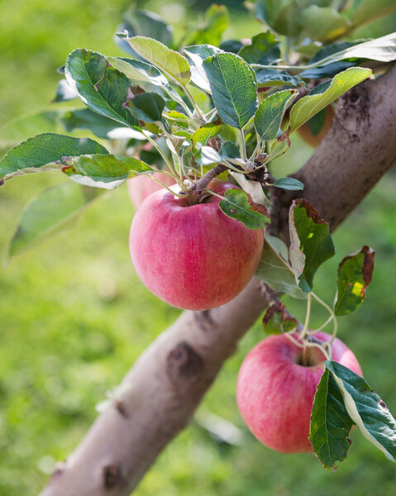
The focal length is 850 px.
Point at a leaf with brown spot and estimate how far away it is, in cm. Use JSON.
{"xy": [307, 242], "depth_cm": 51.0}
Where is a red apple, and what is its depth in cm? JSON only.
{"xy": [192, 249], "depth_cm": 48.4}
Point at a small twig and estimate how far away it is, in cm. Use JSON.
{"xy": [207, 179], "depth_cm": 49.5}
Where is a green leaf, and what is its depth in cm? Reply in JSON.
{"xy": [329, 423], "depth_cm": 49.1}
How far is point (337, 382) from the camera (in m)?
0.496
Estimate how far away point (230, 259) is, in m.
0.487
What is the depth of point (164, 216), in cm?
49.2
